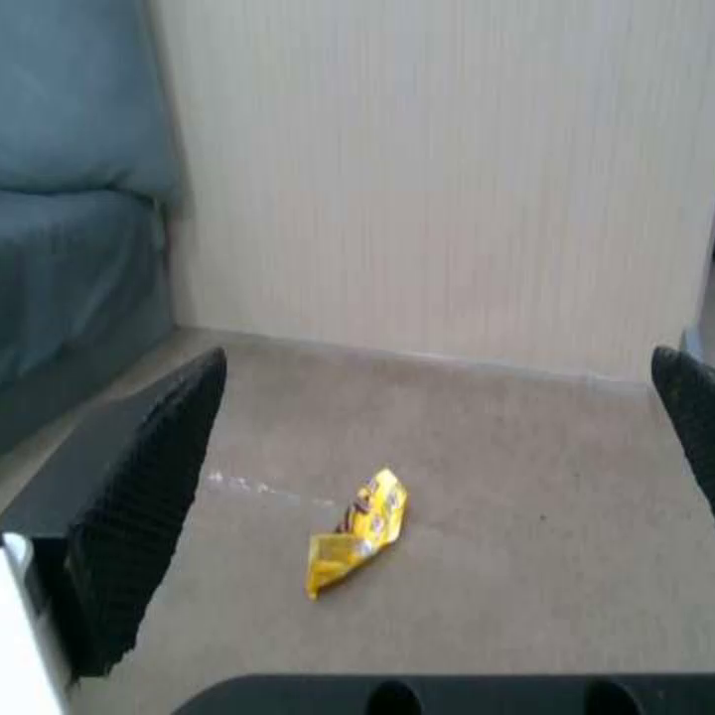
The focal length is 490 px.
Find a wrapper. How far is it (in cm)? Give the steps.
Location: (357, 534)
Edges: (305, 586), (405, 487)
Span in pixels = √((405 - 305)² + (586 - 487)²) = 141 px
True span ≈ 18.9 cm
Depth = focal length · true span / span in pixels = 490 · 18.9 / 141 = 65.7 cm
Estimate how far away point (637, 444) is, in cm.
88.3
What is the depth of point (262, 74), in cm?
102.7
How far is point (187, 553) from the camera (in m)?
0.704
